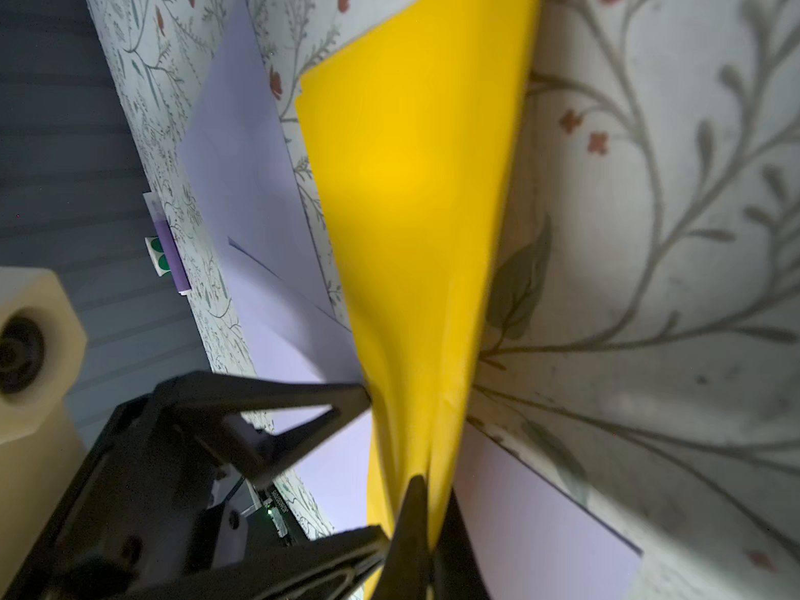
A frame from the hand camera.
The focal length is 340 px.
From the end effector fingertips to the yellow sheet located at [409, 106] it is 10 cm.
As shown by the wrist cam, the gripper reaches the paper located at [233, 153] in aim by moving up.
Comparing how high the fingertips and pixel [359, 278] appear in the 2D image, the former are lower.
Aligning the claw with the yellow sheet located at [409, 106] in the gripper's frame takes 1 cm left and 9 cm up.
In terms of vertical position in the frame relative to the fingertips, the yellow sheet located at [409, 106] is further up.
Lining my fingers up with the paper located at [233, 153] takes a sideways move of 12 cm left.
